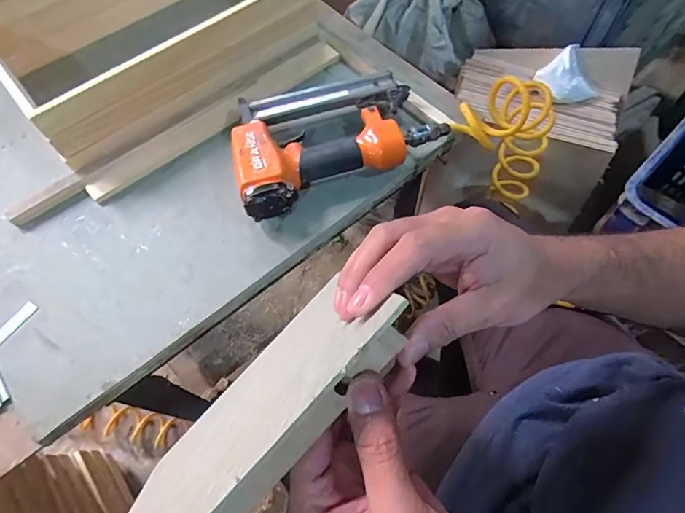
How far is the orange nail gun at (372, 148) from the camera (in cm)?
52.9
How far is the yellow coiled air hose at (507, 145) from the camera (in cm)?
59.3
